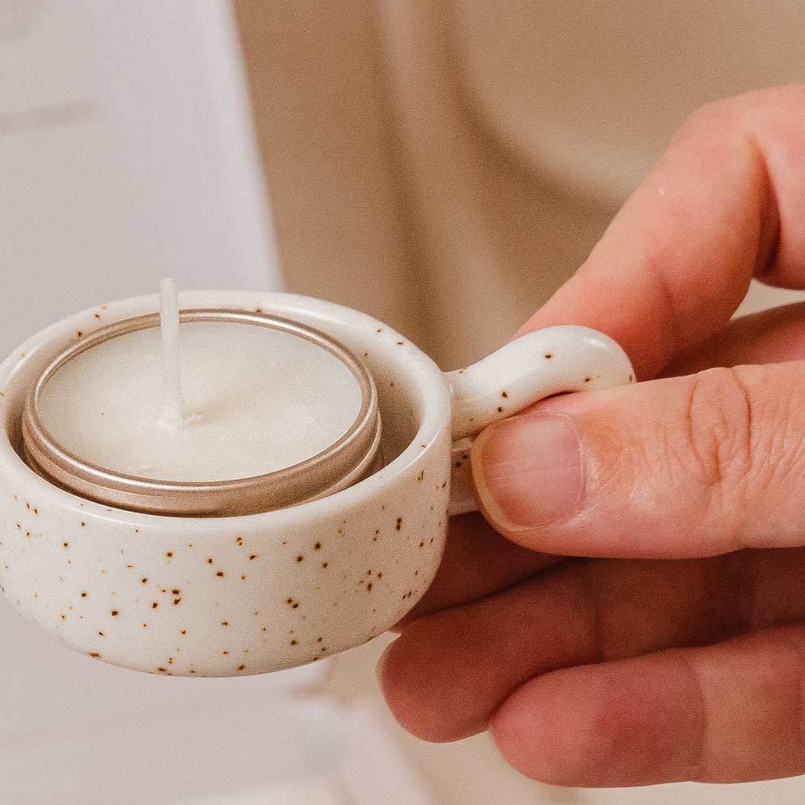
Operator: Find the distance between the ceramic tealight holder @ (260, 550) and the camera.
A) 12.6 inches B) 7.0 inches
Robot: A
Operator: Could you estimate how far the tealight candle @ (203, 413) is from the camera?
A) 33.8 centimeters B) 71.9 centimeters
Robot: A
